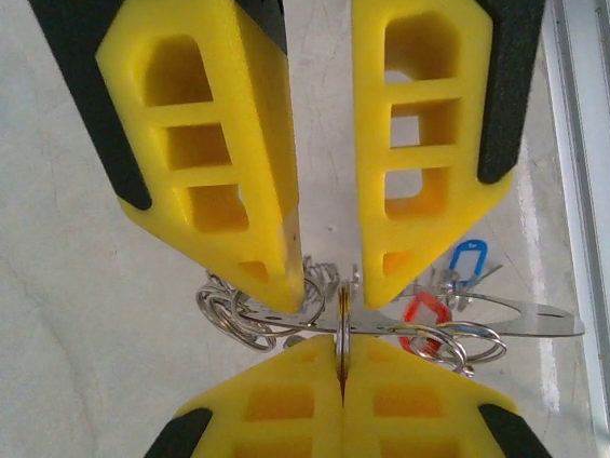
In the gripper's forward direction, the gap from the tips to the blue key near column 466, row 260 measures 18 centimetres.
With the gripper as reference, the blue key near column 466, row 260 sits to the right.
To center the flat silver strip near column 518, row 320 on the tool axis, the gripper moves 12 centimetres right and 13 centimetres down.
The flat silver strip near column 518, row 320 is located 24 centimetres from the end effector's fingertips.
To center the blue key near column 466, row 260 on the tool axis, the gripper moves 9 centimetres right and 10 centimetres down.
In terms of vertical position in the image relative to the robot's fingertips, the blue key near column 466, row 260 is further up.
